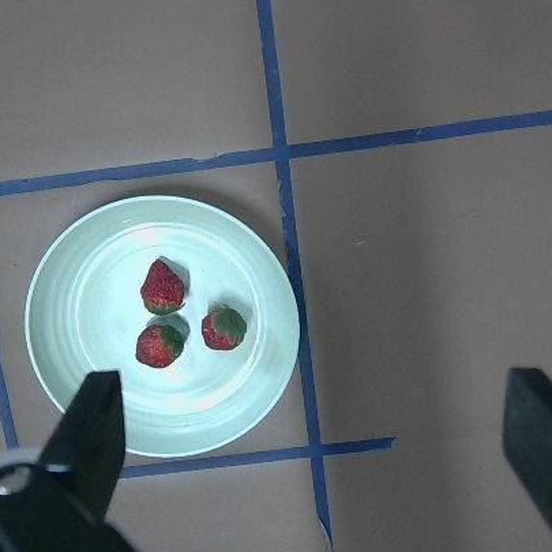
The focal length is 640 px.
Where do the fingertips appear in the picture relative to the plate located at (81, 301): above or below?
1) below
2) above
1) below

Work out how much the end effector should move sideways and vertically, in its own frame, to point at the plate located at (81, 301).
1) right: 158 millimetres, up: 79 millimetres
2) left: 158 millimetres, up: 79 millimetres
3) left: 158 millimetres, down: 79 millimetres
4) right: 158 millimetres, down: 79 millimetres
3) left: 158 millimetres, down: 79 millimetres

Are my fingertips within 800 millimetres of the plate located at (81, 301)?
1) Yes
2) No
1) Yes

